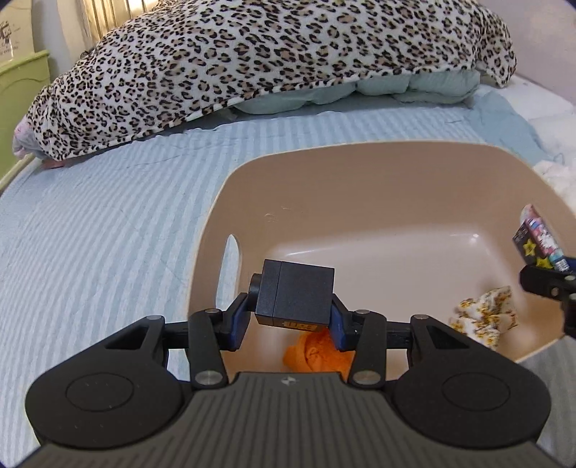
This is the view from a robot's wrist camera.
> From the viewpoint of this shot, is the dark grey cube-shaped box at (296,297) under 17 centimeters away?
yep
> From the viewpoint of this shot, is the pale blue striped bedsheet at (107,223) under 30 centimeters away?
nope
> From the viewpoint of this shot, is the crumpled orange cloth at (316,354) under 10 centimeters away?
nope
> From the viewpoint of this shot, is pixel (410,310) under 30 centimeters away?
yep
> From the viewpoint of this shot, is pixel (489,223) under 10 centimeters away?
nope
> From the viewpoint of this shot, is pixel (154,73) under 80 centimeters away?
yep
